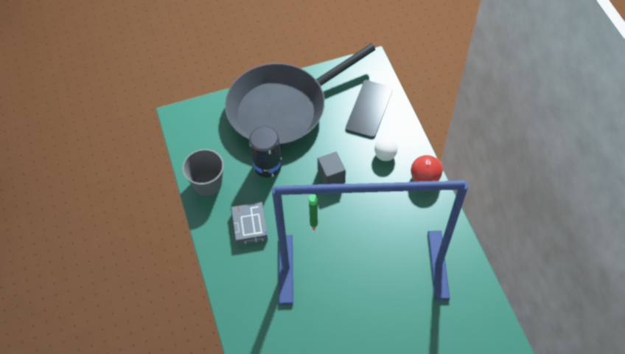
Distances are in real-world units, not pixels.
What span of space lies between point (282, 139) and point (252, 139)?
0.501ft

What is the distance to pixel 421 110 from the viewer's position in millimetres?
2842

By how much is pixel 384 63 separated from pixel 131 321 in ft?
4.024

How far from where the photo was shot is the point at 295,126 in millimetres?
1780

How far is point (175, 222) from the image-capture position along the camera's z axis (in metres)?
2.617

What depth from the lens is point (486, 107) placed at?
6.774 feet

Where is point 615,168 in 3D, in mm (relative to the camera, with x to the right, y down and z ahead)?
(623, -17, 1518)

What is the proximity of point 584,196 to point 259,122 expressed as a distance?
0.776 metres

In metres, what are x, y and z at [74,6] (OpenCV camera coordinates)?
(-1.017, -0.730, 3.152)

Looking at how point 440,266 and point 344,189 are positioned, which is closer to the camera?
point 344,189

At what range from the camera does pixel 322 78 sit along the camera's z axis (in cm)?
179.8

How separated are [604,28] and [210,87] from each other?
1.790m

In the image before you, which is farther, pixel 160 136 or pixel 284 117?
pixel 160 136

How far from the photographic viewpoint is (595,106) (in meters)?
1.523

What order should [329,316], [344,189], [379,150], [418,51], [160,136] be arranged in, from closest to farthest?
[344,189] → [329,316] → [379,150] → [160,136] → [418,51]

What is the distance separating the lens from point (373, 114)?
1788 mm

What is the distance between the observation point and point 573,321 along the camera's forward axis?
1.914 m
